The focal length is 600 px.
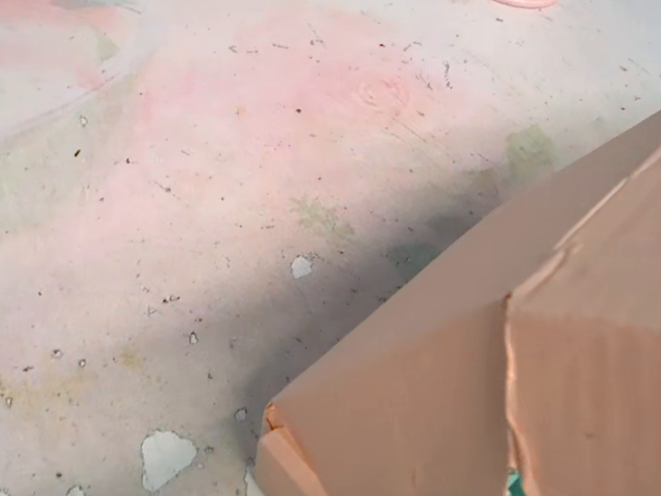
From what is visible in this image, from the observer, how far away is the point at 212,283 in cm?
26.2

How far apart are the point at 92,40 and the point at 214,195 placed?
13.8 cm

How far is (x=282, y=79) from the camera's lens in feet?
1.201

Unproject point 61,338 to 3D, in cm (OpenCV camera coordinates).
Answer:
(-10.8, 3.4, 23.1)

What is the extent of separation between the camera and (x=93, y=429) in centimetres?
21.2

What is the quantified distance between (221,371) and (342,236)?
92 millimetres

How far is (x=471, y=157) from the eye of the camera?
35.6 cm

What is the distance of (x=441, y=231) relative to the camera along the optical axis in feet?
1.029

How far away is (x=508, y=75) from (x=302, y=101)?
0.152 meters

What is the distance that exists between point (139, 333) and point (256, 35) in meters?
0.221

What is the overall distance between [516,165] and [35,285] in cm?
26.4

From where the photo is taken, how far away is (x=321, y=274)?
280mm

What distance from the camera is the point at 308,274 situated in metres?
0.278

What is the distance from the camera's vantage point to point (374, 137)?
0.349 metres

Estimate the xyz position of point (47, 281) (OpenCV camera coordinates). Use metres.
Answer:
(-0.121, 0.014, 0.245)

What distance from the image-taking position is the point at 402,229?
0.309 metres

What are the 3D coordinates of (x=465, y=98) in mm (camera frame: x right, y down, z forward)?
(83, -87, 393)

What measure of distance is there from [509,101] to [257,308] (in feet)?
0.761
